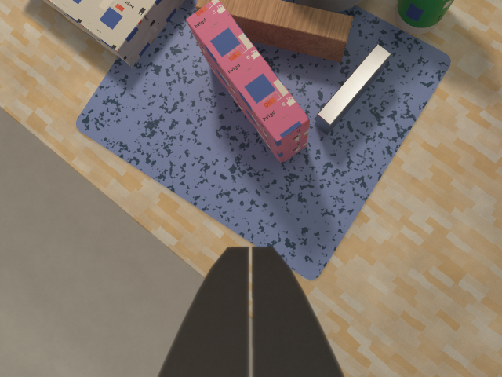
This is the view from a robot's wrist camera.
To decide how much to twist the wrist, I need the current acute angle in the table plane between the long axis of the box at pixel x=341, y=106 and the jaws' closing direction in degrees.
49
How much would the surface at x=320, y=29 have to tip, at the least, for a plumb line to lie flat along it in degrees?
90
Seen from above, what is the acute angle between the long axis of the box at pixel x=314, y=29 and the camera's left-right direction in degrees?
17
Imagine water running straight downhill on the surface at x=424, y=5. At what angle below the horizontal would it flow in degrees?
90
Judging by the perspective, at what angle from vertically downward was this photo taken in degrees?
9
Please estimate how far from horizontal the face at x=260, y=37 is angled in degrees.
90
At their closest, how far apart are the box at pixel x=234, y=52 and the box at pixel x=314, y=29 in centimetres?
1.4
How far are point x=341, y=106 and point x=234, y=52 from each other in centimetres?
12.8
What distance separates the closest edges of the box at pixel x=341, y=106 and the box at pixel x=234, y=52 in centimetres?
2.1
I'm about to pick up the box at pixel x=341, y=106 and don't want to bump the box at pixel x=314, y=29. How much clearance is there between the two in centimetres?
2.5
